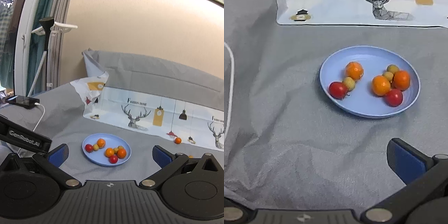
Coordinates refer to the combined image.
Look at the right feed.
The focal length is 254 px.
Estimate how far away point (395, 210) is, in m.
0.061
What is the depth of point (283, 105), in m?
0.457
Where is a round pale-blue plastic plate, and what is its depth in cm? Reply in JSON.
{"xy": [340, 105], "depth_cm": 42.8}
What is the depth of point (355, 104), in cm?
45.4
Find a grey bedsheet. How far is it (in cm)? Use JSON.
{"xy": [279, 55], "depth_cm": 56.7}
